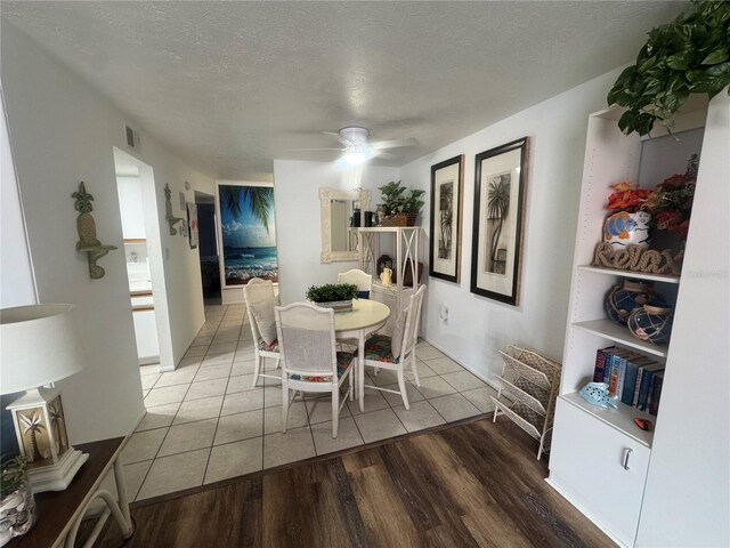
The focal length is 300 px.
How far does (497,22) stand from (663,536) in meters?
2.21

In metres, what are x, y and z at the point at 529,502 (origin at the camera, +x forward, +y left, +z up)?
(1.58, -0.88, -1.22)

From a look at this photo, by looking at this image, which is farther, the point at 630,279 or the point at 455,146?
the point at 455,146

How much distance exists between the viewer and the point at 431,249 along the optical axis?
11.5ft

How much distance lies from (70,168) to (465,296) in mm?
3042

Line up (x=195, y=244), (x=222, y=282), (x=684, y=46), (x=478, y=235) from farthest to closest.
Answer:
1. (x=222, y=282)
2. (x=195, y=244)
3. (x=478, y=235)
4. (x=684, y=46)

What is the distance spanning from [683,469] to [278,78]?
8.41 feet

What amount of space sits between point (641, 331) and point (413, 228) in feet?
7.47

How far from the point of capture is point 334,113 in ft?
7.07

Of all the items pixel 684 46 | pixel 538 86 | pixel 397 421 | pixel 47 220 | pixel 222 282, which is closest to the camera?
pixel 684 46

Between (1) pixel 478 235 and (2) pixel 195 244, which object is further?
(2) pixel 195 244

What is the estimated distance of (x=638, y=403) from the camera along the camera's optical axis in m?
1.46

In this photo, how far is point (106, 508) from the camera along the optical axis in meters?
1.36

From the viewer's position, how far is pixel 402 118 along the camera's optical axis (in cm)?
229

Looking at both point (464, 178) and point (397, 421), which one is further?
point (464, 178)

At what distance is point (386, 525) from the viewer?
147 cm

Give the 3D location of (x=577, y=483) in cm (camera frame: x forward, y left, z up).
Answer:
(153, -110, -109)

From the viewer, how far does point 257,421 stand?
2.25m

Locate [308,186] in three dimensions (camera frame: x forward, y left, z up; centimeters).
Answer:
(373, 71, 110)

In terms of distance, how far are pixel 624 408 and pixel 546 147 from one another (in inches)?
64.4

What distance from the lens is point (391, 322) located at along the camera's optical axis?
3.23m

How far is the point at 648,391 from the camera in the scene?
143 cm

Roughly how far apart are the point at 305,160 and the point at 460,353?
9.44 feet
